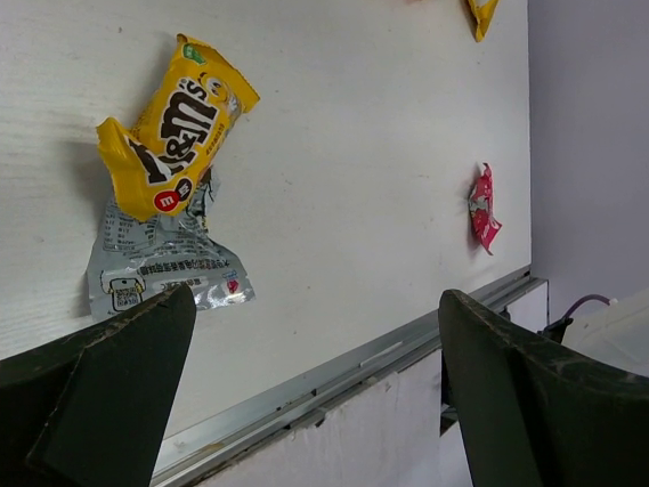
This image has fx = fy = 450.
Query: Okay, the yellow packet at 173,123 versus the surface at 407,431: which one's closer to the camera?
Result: the yellow packet at 173,123
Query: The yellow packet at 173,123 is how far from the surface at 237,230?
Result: 9.4 cm
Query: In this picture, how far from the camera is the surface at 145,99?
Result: 26.1 cm
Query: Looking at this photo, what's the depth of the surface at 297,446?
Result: 35.8 cm
